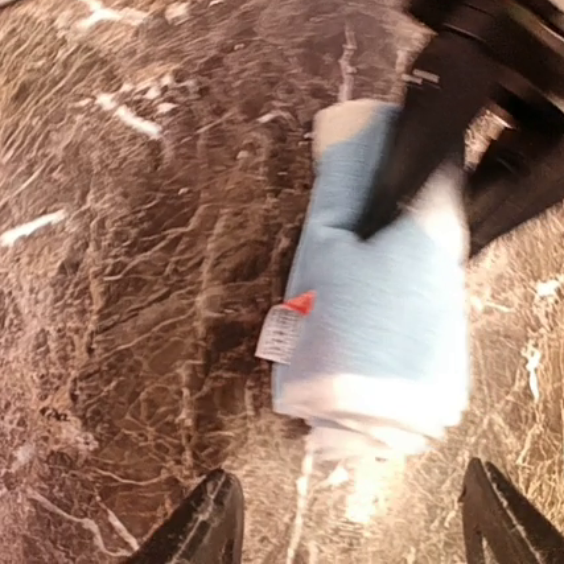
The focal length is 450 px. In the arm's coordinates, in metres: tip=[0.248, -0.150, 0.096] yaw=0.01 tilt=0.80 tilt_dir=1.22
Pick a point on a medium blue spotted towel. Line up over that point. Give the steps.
Medium blue spotted towel: pixel (375, 373)
Spot straight below the gripper: (279, 447)
Gap right in the picture ≈ 0.013 m
Gap up in the picture ≈ 0.029 m
Picture right, in the arm's axes = (cos(yaw), sin(yaw)) = (cos(0.01), sin(0.01)) = (1.000, 0.010)
Picture up, in the arm's axes = (-sin(yaw), cos(yaw)) = (-0.010, 1.000)
Move = gap right · picture right + gap up · picture up = 0.013 · (1.000, 0.010) + 0.029 · (-0.010, 1.000) = (0.013, 0.029) m
Target = tip + move = (0.248, -0.150) + (0.013, 0.029) = (0.261, -0.121) m
Length of the move = √(0.013² + 0.029²) = 0.032 m
Lined up already (within 0.02 m)? 0.032 ≥ 0.02, so no
